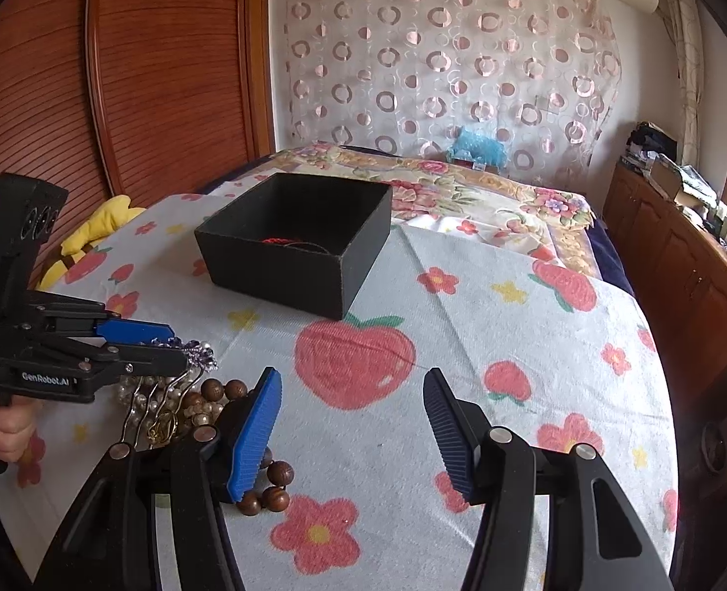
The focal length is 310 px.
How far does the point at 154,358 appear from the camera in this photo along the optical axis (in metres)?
0.144

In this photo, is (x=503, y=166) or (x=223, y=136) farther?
(x=503, y=166)

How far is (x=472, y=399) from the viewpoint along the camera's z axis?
171 mm

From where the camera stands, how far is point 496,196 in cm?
107.3

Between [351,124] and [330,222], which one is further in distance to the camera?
[351,124]

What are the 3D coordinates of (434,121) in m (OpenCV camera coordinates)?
(0.469, -1.131, 1.727)

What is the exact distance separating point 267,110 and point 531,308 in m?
2.348

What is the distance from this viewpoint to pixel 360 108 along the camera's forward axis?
180.9 centimetres

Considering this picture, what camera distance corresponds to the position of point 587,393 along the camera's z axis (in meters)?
0.167

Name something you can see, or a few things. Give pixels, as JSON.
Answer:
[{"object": "wire hooks", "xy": [154, 406]}, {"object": "wooden bead bracelet", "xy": [264, 486]}]

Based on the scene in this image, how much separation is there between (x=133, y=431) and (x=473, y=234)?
0.892 m

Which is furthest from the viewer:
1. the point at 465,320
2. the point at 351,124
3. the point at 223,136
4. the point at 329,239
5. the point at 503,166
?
the point at 351,124

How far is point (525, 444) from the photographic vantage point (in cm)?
6.9

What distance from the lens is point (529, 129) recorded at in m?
1.514

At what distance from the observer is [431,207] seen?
0.973 m

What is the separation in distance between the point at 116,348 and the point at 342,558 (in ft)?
0.515

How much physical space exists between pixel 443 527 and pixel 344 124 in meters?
2.243

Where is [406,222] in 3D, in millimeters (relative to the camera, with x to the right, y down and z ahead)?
(120, -202, 822)
